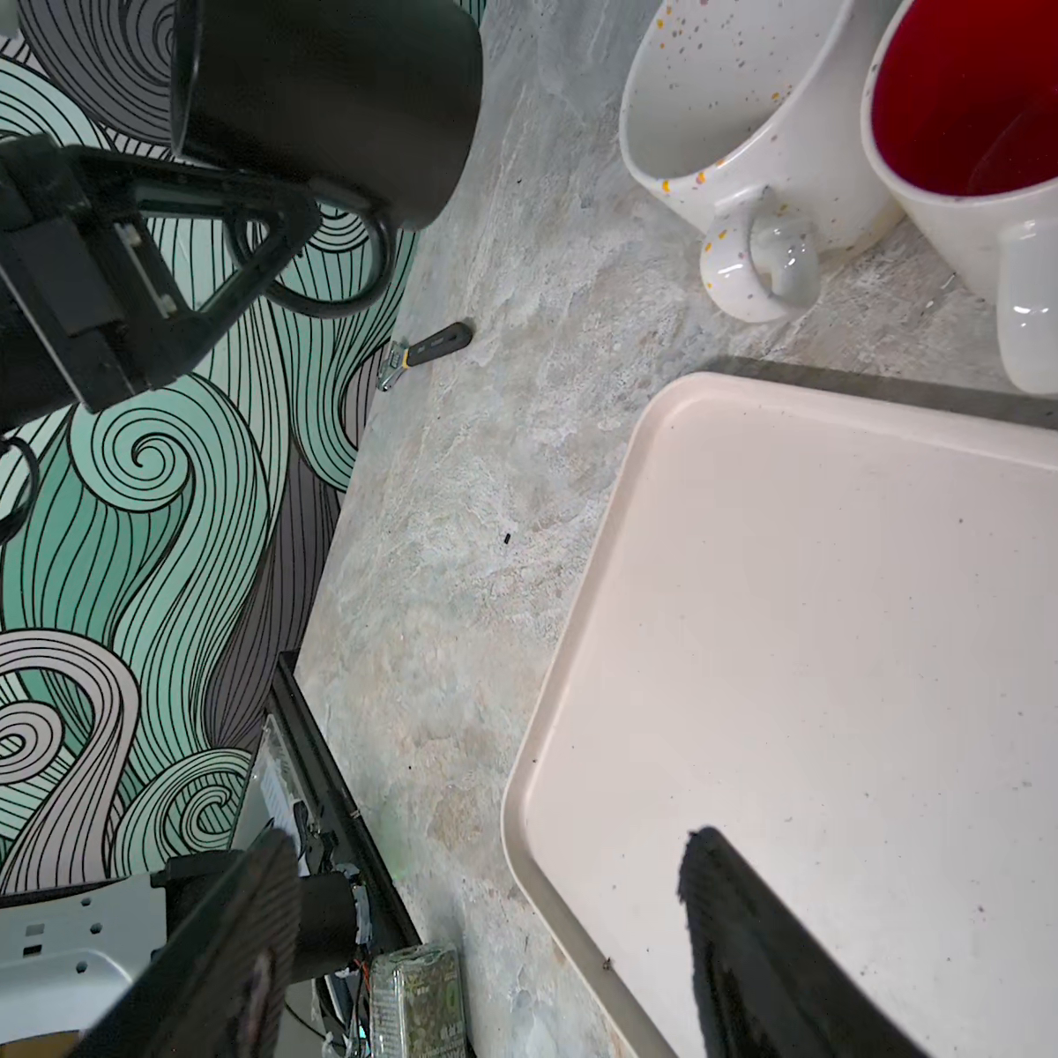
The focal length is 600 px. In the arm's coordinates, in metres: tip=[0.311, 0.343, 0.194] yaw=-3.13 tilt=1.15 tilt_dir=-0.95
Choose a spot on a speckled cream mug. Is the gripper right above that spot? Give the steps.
Speckled cream mug: at (780, 222)
Where the gripper would land: (907, 810)
Gap right in the picture: about 0.027 m (as if seen from straight overhead; perspective puts the point's pixel left of the landing spot)
Gap up in the picture: about 0.176 m
Picture right, in the arm's axes = (cos(yaw), sin(yaw)) = (cos(-3.13), sin(-3.13)) = (-1.000, -0.012)
Picture up, in the arm's axes = (-sin(yaw), cos(yaw)) = (0.012, -1.000)
Move = gap right * picture right + gap up * picture up = 0.027 * (-1.000, -0.012) + 0.176 * (0.012, -1.000) = (-0.025, -0.176) m
Target = tip + move = (0.311, 0.343) + (-0.025, -0.176) = (0.286, 0.167) m
Distance to move = sqrt((-0.025)^2 + (-0.176)^2) = 0.178 m
Lined up (within 0.02 m)? 0.178 >= 0.02, so no
